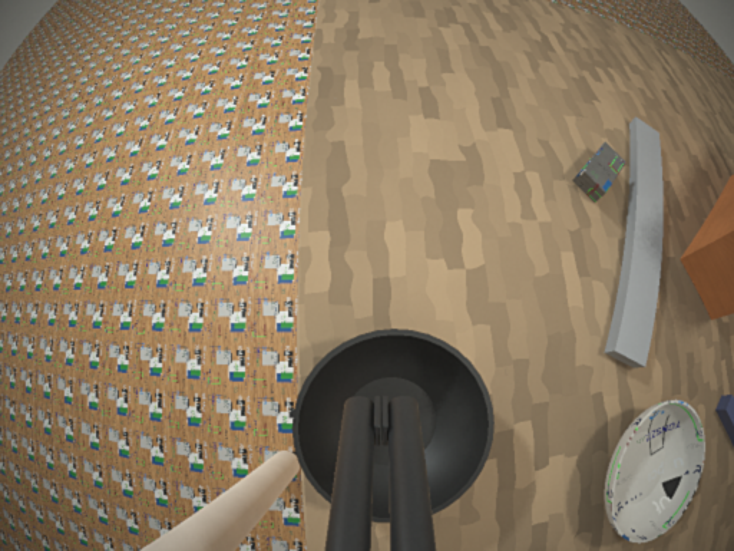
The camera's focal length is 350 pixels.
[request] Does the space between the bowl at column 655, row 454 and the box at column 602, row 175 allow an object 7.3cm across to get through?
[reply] Yes
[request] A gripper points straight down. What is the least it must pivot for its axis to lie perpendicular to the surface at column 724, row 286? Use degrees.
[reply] 90°
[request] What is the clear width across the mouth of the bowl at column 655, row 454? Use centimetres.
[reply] 9.8cm
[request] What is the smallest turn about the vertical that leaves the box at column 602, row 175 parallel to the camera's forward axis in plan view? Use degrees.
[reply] 48°
